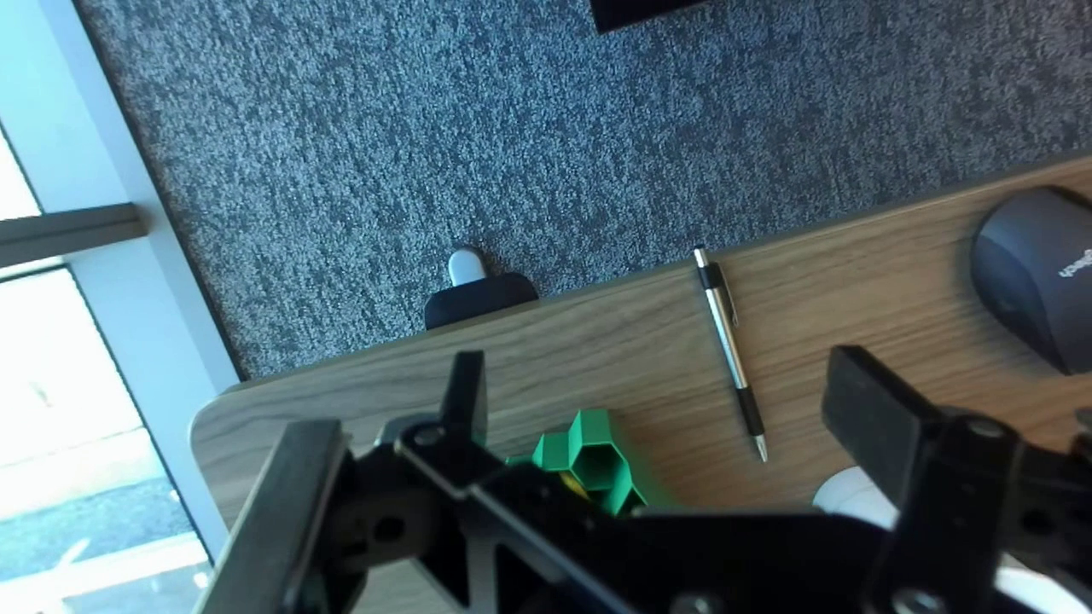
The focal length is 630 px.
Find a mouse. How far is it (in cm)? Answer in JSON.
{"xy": [1036, 272], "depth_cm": 28.9}
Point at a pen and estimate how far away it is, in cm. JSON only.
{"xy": [728, 341], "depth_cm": 32.9}
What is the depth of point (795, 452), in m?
0.348
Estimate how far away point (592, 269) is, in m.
1.064
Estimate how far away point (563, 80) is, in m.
0.994
